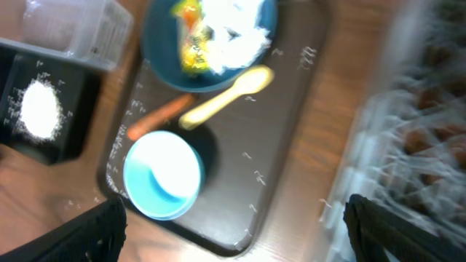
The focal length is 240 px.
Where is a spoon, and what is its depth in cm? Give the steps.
Location: (256, 78)
Opposite edges: (185, 128), (270, 69)
Size in the image = sqrt((270 - 185)**2 + (128 - 69)**2) = 103 px
Real size ~ 15.9 cm
Depth = focal length * real size / size in the image = 240 * 15.9 / 103 = 37.0 cm
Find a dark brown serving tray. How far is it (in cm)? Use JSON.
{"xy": [240, 142], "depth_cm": 35.2}
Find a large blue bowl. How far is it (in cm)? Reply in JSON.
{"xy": [159, 42], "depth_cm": 37.6}
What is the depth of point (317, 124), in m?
0.325
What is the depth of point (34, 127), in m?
0.477
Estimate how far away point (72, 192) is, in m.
0.438
